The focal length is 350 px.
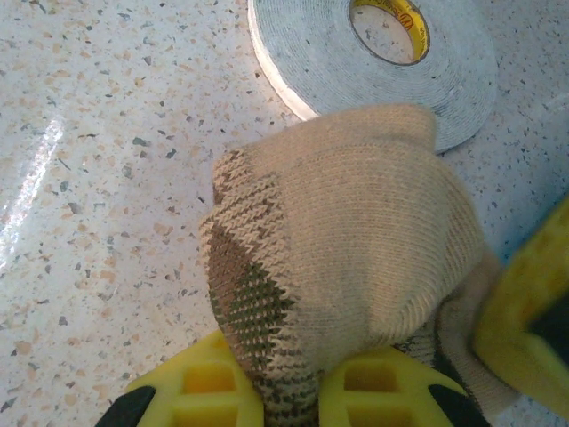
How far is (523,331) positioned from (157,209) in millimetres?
108

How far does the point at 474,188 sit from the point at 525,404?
0.092 meters

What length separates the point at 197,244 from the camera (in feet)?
0.377

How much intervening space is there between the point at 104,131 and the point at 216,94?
0.041m

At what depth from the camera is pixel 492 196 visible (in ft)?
0.531

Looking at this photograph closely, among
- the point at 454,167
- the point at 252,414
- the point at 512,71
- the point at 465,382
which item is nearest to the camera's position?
the point at 252,414

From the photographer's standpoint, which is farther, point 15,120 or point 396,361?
point 15,120

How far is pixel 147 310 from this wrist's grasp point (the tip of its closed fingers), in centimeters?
4.6

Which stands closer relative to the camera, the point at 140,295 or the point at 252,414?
the point at 252,414

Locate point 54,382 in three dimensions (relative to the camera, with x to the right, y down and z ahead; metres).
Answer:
(-0.063, 0.045, 0.094)

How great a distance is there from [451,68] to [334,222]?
5.40 inches

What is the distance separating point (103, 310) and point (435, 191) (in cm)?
9.5

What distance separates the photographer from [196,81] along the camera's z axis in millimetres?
129

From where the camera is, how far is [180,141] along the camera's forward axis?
121mm

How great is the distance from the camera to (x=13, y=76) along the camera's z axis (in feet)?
0.359

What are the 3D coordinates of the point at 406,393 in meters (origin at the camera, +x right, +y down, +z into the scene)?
(0.021, 0.030, 0.060)

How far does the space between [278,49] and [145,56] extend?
49mm

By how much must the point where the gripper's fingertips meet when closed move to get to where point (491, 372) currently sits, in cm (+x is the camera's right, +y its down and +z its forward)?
(5.7, 0.9, 0.4)

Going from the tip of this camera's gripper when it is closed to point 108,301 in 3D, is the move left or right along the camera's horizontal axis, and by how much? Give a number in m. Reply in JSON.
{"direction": "left", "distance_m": 0.054}

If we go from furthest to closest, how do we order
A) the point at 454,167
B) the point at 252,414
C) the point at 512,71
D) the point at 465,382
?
1. the point at 512,71
2. the point at 454,167
3. the point at 465,382
4. the point at 252,414

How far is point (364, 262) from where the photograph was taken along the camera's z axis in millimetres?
61

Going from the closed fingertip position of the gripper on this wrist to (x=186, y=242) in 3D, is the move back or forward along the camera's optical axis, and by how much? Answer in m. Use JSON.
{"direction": "forward", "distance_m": 0.021}

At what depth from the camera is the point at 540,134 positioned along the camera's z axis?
184 millimetres

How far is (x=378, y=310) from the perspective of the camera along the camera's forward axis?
0.062 meters

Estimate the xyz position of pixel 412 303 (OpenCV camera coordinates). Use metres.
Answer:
(0.023, 0.015, 0.062)

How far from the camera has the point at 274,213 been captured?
0.063 metres

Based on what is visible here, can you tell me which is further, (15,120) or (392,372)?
(15,120)
